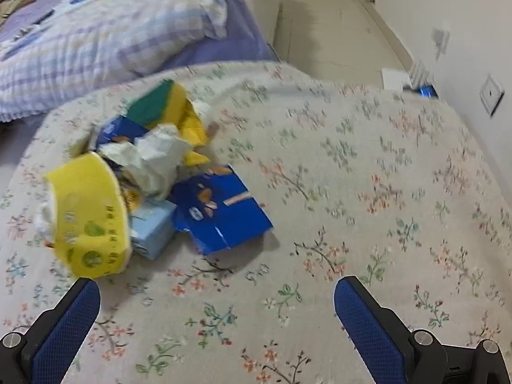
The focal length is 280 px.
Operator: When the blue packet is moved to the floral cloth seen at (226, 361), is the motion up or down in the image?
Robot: down
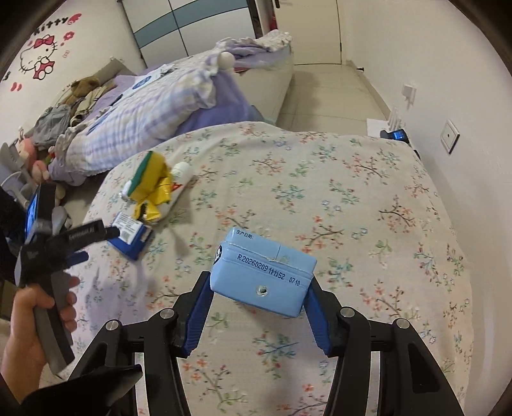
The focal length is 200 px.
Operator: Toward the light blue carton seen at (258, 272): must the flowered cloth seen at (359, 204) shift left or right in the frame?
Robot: left
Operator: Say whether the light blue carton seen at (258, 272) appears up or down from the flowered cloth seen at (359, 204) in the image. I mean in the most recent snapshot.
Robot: down
